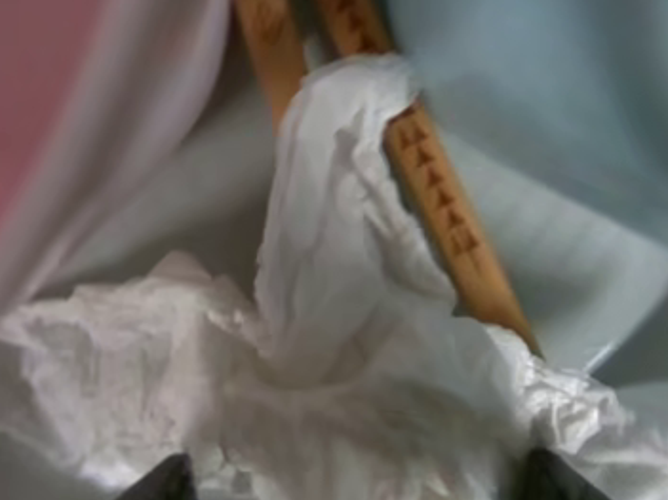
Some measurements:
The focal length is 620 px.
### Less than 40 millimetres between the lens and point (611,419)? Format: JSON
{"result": false}

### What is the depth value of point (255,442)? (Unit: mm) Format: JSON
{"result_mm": 89}

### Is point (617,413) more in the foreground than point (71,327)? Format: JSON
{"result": true}

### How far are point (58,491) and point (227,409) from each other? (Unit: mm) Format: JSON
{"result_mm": 39}

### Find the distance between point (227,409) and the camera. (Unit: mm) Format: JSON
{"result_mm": 90}

